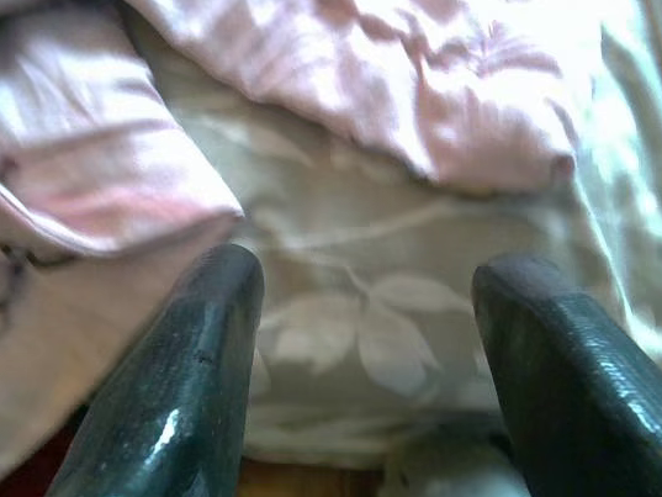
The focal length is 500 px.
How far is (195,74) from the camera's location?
0.21 metres

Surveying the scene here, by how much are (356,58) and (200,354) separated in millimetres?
169

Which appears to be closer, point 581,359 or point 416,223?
point 581,359

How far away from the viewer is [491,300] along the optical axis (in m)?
0.09

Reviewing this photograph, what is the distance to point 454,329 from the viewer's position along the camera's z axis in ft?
0.68

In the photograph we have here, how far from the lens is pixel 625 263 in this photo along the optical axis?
202 millimetres

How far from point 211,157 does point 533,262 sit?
0.489ft

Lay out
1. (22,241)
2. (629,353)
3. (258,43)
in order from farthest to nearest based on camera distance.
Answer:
(258,43) → (22,241) → (629,353)

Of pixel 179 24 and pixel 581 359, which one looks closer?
pixel 581 359

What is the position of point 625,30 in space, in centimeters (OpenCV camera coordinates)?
(14.0, -10.4, 23.4)

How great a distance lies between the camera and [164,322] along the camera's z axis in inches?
2.66

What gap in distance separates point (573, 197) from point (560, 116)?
37mm

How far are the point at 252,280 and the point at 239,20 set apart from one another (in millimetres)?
156

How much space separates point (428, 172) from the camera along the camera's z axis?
191 millimetres

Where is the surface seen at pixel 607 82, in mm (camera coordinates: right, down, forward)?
(125, -75, 223)

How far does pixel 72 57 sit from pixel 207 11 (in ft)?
0.18

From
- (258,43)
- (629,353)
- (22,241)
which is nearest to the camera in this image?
(629,353)

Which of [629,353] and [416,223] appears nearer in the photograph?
[629,353]

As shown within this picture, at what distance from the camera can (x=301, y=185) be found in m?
0.21

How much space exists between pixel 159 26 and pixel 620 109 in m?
0.20

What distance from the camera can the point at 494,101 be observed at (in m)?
0.18

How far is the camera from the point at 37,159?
181 millimetres

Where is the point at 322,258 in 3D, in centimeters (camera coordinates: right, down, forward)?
(-0.4, 0.4, 20.6)
